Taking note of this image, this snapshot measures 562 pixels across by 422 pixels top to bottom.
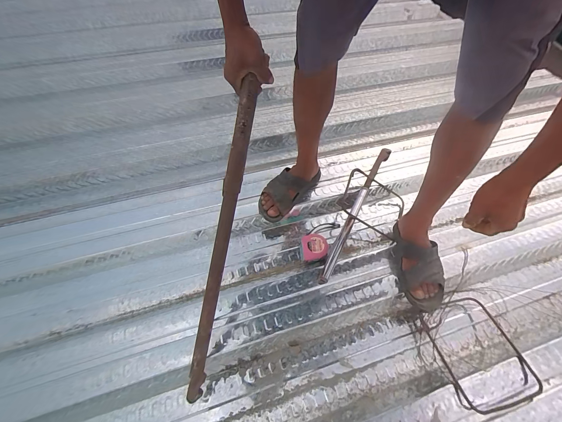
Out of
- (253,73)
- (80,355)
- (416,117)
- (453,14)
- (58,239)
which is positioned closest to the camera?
(253,73)

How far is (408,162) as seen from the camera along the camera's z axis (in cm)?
93.2

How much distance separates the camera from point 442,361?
60.2 centimetres

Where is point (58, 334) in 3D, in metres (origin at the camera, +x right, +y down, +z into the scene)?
(-0.606, 0.337, 0.690)

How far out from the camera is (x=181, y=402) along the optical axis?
0.59m

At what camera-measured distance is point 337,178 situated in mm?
884

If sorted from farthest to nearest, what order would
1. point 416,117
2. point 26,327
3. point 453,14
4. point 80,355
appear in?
1. point 453,14
2. point 416,117
3. point 26,327
4. point 80,355

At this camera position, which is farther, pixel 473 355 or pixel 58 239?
pixel 58 239

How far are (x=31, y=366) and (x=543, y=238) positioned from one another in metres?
1.50

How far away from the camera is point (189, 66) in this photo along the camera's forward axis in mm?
1276

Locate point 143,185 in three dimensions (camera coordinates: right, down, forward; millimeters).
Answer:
(-502, -92, 924)

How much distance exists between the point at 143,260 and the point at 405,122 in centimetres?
116.9

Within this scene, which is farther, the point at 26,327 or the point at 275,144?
the point at 275,144

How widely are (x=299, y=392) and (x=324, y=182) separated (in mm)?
606

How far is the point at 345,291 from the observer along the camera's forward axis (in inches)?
26.61

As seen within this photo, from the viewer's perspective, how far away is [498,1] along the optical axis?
1.162 feet

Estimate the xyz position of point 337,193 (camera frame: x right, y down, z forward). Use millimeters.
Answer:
(192, -61, 855)

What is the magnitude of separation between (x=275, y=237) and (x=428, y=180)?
452 mm

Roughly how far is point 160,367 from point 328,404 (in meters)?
0.40

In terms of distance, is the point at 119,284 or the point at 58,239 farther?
the point at 58,239

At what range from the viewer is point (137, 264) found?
2.519 feet

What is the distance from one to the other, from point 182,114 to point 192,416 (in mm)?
1060

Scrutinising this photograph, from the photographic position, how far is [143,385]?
0.58m
